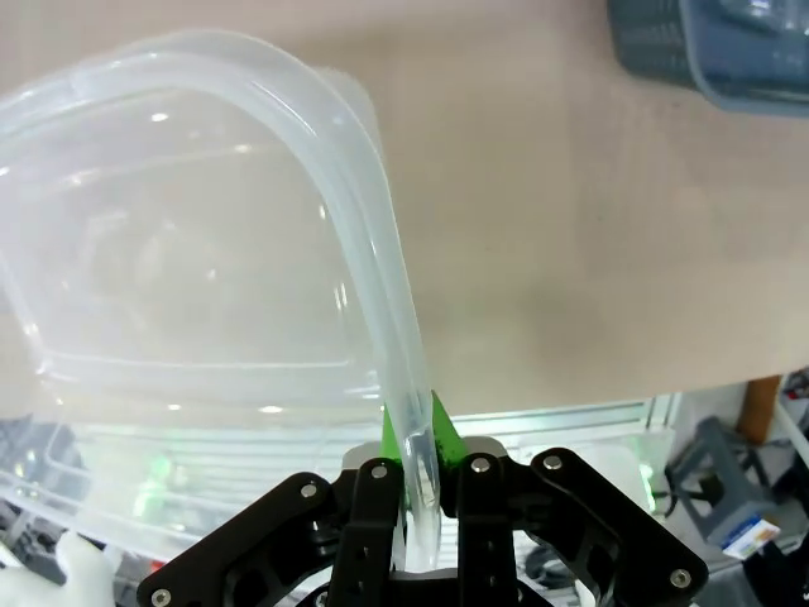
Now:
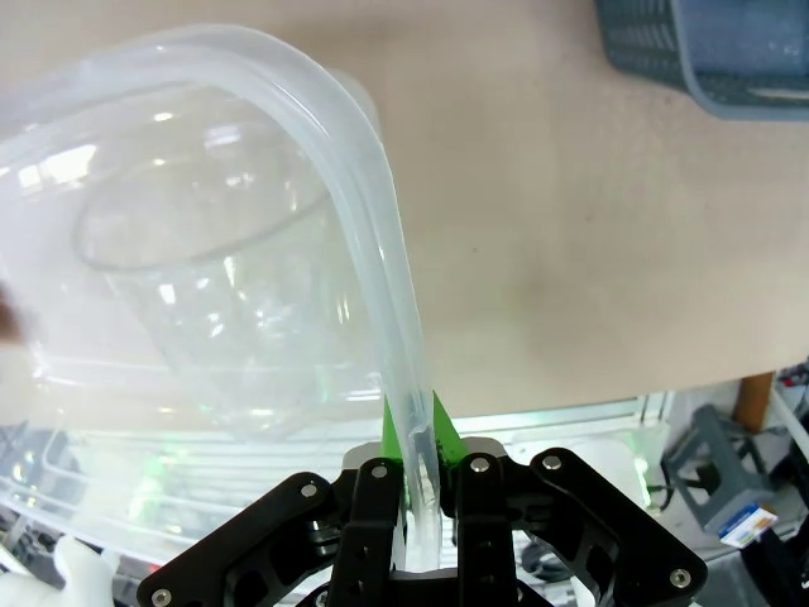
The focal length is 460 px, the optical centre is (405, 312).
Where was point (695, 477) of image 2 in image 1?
[699, 489]
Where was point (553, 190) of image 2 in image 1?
[564, 188]
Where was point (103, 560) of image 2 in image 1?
[104, 557]
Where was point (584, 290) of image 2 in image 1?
[594, 288]
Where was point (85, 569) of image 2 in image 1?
[86, 566]
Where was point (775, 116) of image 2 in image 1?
[779, 113]
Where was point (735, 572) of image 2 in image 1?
[736, 584]
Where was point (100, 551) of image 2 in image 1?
[103, 548]
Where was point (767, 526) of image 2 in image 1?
[769, 538]
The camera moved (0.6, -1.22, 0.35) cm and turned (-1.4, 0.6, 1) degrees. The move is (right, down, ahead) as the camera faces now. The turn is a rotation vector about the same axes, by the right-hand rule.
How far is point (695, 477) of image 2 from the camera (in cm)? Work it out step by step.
Same point in image 1: (699, 489)
Lens distortion: too large to triangulate
Depth by eye: about 150.5 cm
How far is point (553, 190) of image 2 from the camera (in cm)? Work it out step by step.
Same point in image 1: (564, 188)
Lens distortion: too large to triangulate
Depth by eye: about 29.8 cm
